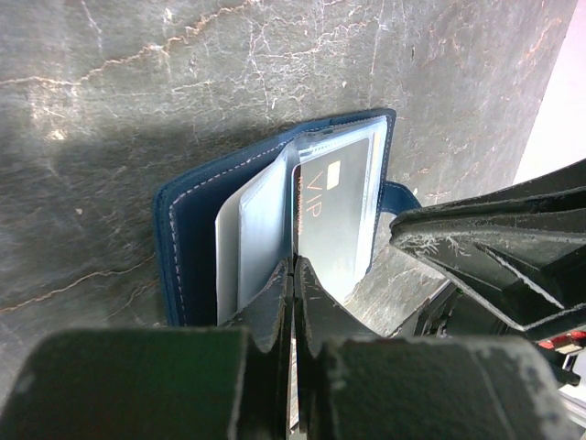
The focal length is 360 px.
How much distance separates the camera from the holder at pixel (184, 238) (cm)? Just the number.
10.8
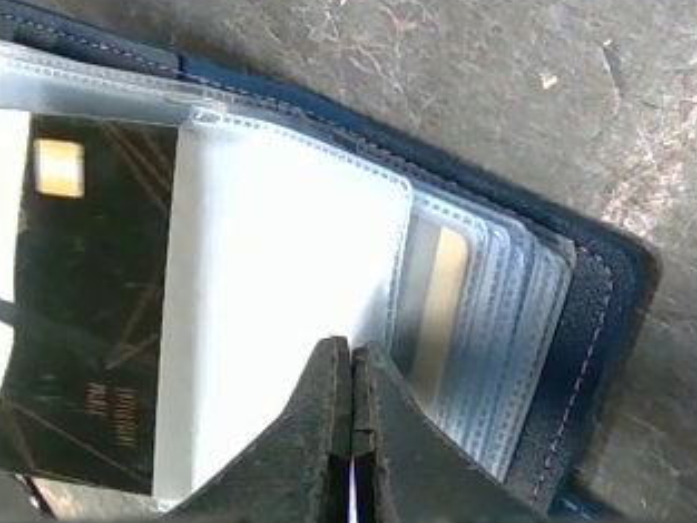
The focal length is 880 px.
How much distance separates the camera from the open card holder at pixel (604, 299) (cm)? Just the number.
12.9
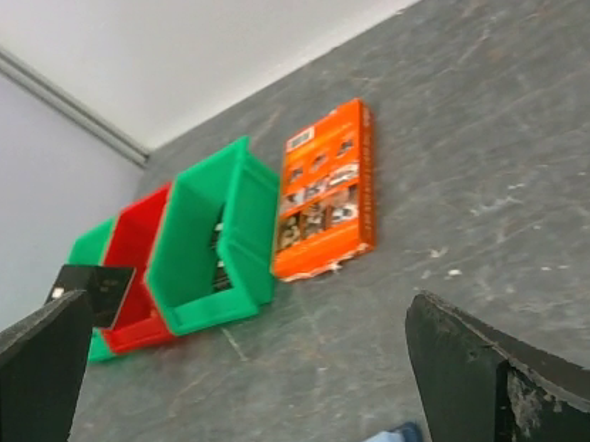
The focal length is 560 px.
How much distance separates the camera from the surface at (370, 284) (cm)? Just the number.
46.1
